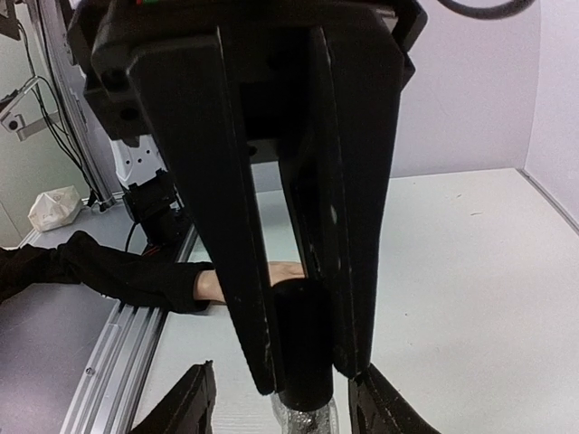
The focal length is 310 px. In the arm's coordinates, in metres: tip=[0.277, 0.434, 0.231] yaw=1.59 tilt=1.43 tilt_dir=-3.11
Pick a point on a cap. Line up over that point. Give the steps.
Cap: at (303, 347)
Spot straight below the gripper: (289, 373)
Offset right in the picture ≈ 0.007 m
Offset up in the picture ≈ -0.010 m, ignoring height (the point only appears above the landing spot because of the viewpoint)
Picture right, in the arm's axes = (cos(yaw), sin(yaw)) = (cos(1.59), sin(1.59)) = (-0.019, 1.000)
Picture up, in the arm's axes = (-sin(yaw), cos(yaw)) = (-1.000, -0.019)
Move = offset right × picture right + offset up × picture up = 0.007 × (-0.019, 1.000) + (-0.010) × (-1.000, -0.019) = (0.010, 0.007) m
New position = tip + move = (0.277, 0.434) + (0.010, 0.007) = (0.287, 0.441) m
Length of the move = √(0.010² + 0.007²) = 0.012 m
Lined up already (within 0.02 m)? 0.012 < 0.02, so yes
